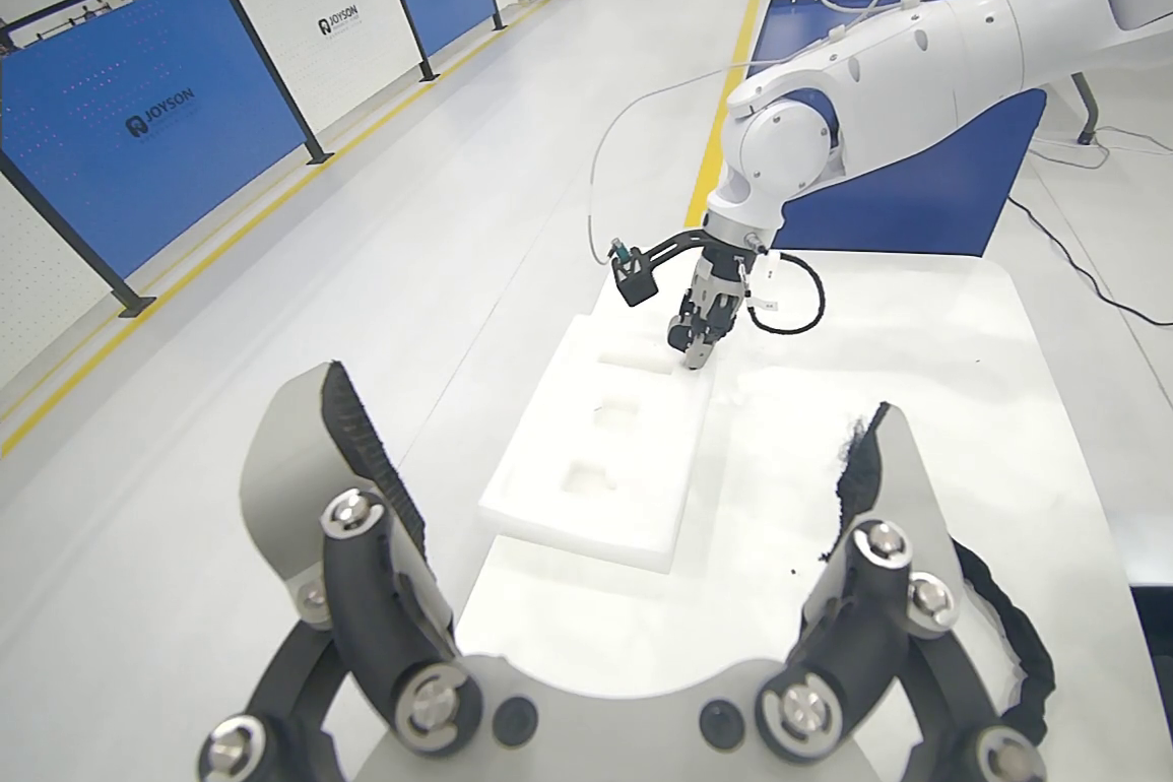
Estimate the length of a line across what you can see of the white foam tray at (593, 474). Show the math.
Real size ≈ 20.5 cm
Edges: (522, 416), (693, 456)
Size in the image = √((693 - 522)² + (456 - 416)²) = 176 px
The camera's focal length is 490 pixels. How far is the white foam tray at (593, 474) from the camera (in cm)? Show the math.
Depth = focal length × real size / size in the image = 490 × 20.5 / 176 = 57.1 cm
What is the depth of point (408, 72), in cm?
388.6
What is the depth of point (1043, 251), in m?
1.574
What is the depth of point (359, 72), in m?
3.272
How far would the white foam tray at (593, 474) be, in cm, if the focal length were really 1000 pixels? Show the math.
Depth = focal length × real size / size in the image = 1000 × 20.5 / 176 = 116.5 cm
